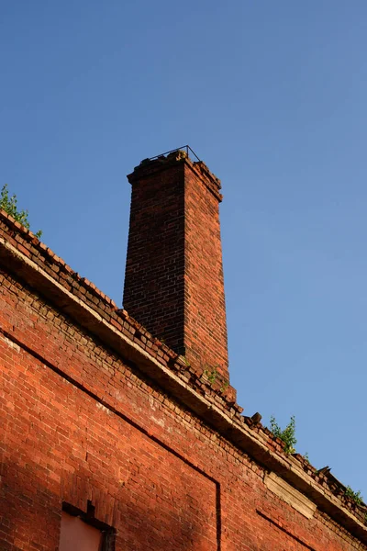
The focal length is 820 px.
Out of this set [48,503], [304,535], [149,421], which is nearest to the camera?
[48,503]

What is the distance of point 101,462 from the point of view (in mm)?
8453

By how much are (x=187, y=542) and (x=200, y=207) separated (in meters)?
6.94

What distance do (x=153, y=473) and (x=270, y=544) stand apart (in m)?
2.47

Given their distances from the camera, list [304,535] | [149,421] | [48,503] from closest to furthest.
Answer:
1. [48,503]
2. [149,421]
3. [304,535]

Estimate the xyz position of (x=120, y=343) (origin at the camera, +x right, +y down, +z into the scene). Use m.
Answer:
(-0.70, 0.76, 9.16)

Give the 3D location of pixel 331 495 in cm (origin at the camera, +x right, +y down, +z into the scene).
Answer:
(216, 321, 1198)

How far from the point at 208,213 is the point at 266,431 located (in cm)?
511

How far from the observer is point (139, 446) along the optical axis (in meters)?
9.07

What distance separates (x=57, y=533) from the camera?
767 centimetres

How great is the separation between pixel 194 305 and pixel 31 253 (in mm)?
4908

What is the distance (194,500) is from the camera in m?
9.59

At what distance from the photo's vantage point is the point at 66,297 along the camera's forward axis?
8.54 m

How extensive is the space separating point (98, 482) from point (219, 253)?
22.6 feet

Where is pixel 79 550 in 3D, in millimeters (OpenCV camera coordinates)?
(-1018, 2687, 8023)

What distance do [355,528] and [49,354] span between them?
6.53 meters

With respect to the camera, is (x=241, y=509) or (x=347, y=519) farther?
(x=347, y=519)

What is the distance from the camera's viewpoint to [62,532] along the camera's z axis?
7.88 metres

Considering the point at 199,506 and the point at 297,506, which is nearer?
the point at 199,506

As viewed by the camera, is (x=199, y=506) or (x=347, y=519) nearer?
(x=199, y=506)

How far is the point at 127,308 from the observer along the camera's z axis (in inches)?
520

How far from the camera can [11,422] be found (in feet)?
24.9

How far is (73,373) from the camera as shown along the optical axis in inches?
336
